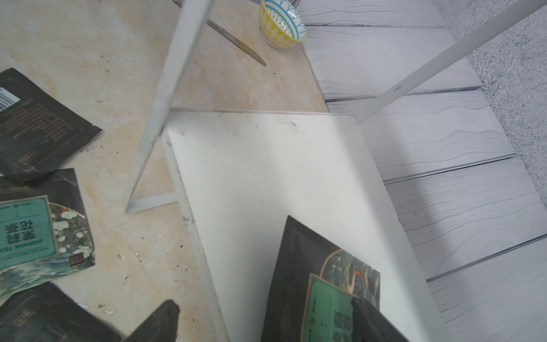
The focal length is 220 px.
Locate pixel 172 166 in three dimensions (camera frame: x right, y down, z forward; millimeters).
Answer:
(-48, -2, 104)

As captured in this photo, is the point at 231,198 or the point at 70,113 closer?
the point at 231,198

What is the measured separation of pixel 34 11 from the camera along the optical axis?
236mm

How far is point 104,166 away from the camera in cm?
22.2

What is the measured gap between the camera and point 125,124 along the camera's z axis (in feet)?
0.819

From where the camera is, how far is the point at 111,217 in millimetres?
210

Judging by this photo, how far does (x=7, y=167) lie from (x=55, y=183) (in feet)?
0.105

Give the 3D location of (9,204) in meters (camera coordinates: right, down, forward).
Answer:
(-0.213, 0.024, 0.170)

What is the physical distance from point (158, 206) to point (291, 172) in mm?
169

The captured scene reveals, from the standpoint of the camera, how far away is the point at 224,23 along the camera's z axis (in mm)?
422

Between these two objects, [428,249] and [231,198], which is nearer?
[231,198]

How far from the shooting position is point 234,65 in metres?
0.395

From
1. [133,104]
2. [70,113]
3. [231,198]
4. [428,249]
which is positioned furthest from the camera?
[428,249]

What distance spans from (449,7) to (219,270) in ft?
1.788

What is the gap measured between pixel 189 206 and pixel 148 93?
24.4 cm

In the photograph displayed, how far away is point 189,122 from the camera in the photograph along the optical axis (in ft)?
0.375

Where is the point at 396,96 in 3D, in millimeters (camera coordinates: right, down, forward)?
(111, -62, 206)

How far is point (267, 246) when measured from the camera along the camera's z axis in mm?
115

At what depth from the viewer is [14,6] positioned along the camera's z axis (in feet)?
0.743

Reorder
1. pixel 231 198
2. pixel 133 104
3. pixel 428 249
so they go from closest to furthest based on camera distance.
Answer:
pixel 231 198 → pixel 133 104 → pixel 428 249

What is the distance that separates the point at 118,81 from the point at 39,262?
19.2cm

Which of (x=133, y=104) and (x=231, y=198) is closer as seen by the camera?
(x=231, y=198)

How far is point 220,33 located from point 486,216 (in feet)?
1.826
